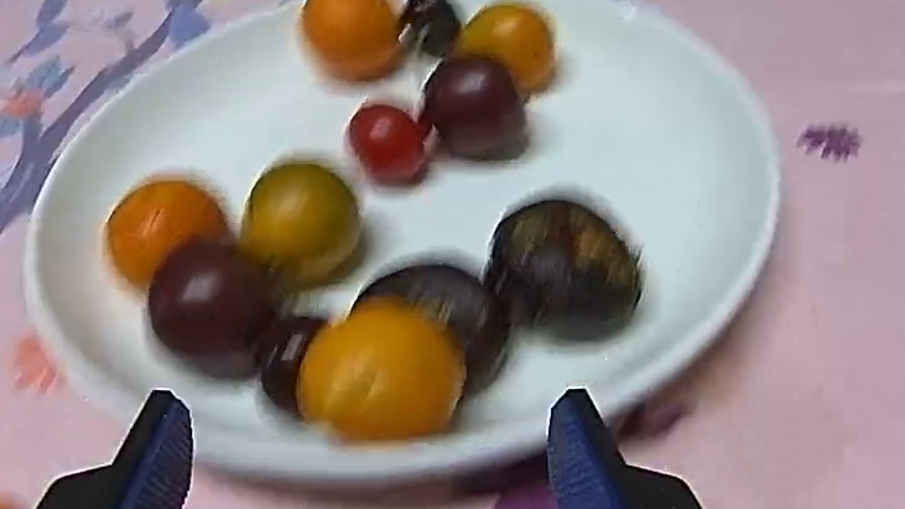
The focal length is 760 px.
1. Which is the closer of the two, the dark fruit at column 563, row 266 or the red cherry tomato at column 384, row 138?
the dark fruit
2. is the dark fruit at column 563, row 266 thinner than 10cm across
yes
3. Tell me the distance from the camera to the plate at column 646, row 121. (in cm) A rough figure will do.
roughly 27cm
